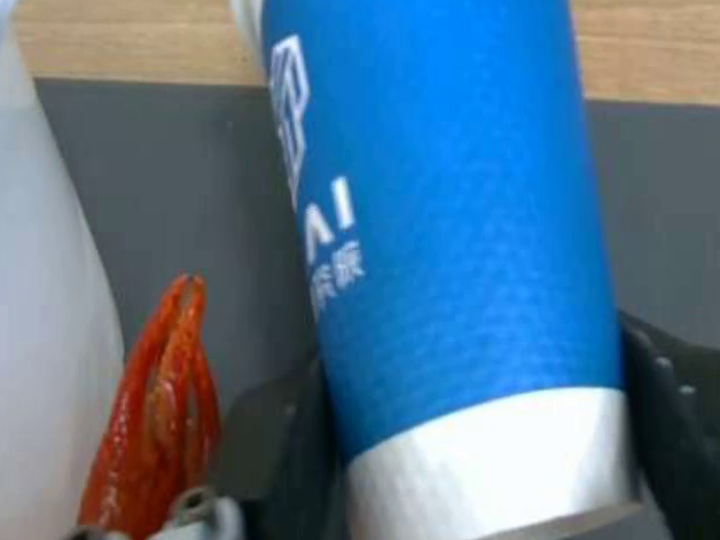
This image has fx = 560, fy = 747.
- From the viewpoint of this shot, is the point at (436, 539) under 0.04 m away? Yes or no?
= No.
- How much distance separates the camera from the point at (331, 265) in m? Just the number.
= 0.105
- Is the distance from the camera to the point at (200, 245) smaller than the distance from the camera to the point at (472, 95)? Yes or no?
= No.
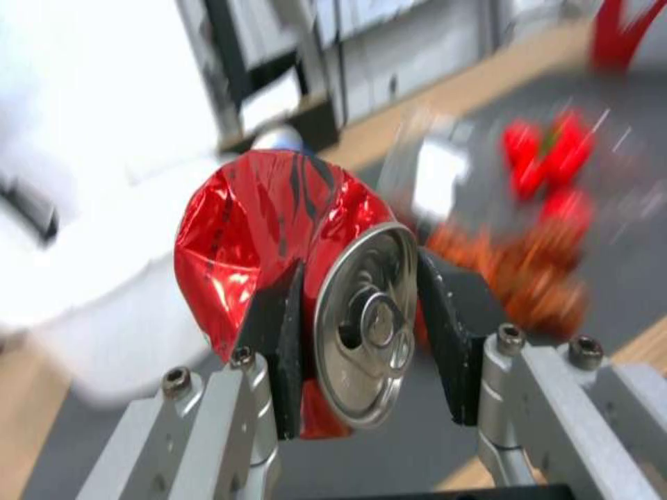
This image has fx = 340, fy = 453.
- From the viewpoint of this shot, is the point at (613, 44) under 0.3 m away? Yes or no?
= No.
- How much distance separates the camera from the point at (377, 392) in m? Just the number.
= 0.113
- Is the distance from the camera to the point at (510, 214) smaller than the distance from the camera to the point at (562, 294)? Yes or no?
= No.
